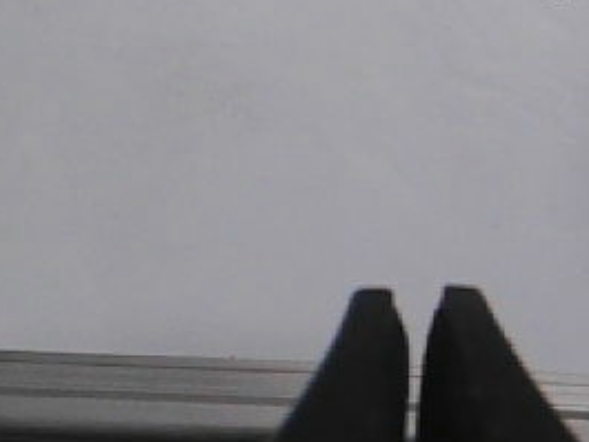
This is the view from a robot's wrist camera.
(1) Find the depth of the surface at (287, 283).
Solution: Somewhere near 295 mm.
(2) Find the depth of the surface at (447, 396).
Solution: Somewhere near 93 mm.
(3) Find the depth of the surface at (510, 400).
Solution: Somewhere near 91 mm.
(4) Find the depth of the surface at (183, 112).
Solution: Somewhere near 306 mm.
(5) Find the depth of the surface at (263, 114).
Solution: Somewhere near 304 mm.
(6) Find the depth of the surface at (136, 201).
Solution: Somewhere near 303 mm.
